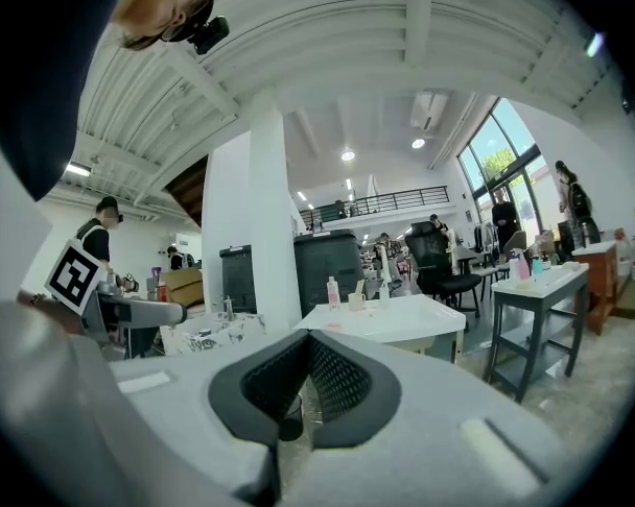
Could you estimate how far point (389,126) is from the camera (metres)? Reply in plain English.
4.35 metres, roughly.

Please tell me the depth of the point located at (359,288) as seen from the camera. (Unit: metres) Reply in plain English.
The camera is 0.85 metres from the point located at (359,288).

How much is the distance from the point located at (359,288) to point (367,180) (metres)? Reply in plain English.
Around 6.39 metres.

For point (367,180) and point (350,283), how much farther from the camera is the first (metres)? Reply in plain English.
Just about 4.93 metres.

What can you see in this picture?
A wide, bright indoor workspace with a high ceiling, tables, an office chair and several people, seen past a gripper's dark textured fingers.

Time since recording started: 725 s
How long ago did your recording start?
Your question's answer is 725 seconds ago.

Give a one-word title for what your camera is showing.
Workshop

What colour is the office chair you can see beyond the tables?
Black

